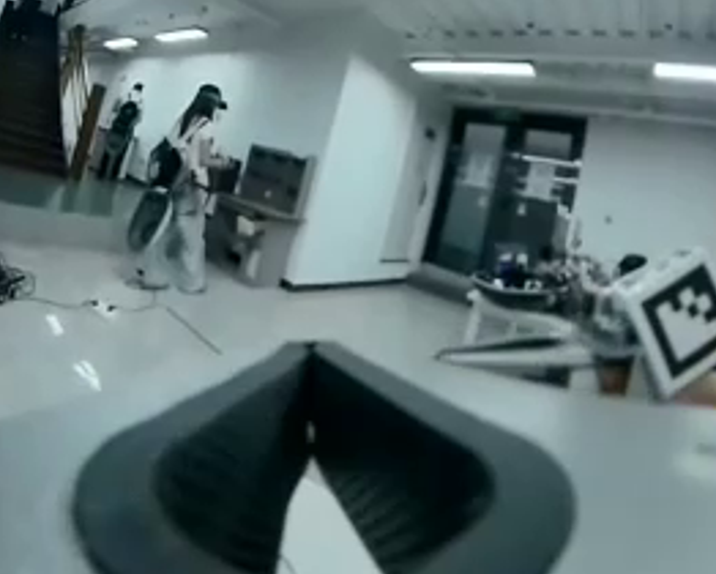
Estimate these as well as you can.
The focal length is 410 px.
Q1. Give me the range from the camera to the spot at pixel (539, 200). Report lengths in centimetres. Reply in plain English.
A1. Looking through the camera, the spot at pixel (539, 200) is about 499.3 cm away.

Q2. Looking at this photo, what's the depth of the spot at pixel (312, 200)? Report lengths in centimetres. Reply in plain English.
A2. The range from the camera to the spot at pixel (312, 200) is 395.0 cm.

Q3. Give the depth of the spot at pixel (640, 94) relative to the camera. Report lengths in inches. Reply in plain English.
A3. The distance between the lens and the spot at pixel (640, 94) is 147.4 in.

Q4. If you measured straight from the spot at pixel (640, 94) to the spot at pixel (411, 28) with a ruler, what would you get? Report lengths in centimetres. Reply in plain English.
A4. In the real scene, the spot at pixel (640, 94) and the spot at pixel (411, 28) are separated by 261.7 cm, point to point.

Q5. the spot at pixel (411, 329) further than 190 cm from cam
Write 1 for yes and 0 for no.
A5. 1

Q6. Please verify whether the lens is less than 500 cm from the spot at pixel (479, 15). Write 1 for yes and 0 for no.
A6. 1

